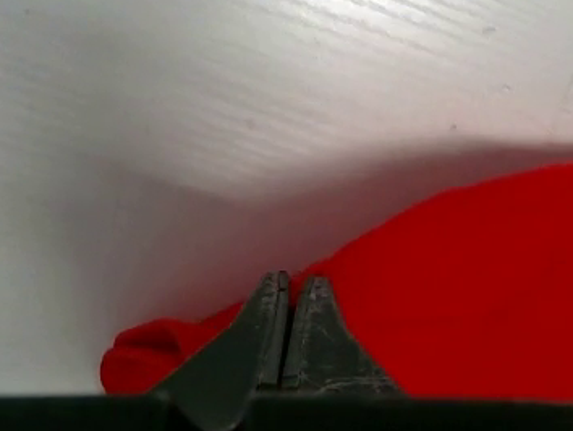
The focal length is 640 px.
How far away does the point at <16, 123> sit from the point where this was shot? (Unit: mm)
186
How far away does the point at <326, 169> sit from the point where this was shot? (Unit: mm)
207
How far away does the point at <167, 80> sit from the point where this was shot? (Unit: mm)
188
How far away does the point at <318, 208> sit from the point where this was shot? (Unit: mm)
212
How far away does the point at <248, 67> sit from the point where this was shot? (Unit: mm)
190
